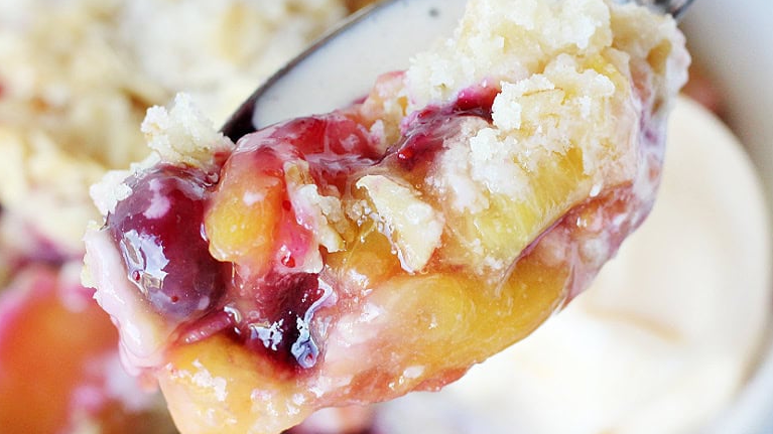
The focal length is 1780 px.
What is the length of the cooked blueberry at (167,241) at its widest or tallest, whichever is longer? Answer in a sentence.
I'd put the cooked blueberry at (167,241) at 1.3 centimetres.

